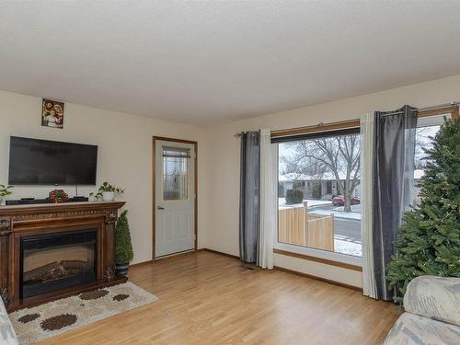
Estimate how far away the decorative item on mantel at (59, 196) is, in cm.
328.1
